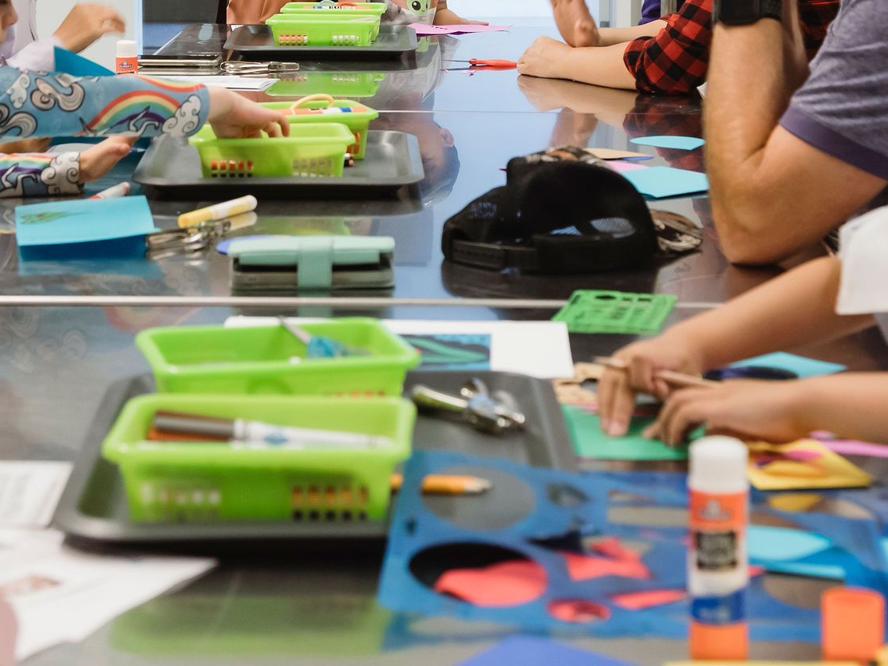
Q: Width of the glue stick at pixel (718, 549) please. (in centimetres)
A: 3.2 cm
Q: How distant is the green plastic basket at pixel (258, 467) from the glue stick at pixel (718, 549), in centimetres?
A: 27.9 cm
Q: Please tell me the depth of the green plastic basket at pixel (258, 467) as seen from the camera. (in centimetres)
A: 135.3 cm
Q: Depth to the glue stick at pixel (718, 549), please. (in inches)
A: 49.8 in
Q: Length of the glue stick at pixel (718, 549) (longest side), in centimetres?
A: 12.6 cm
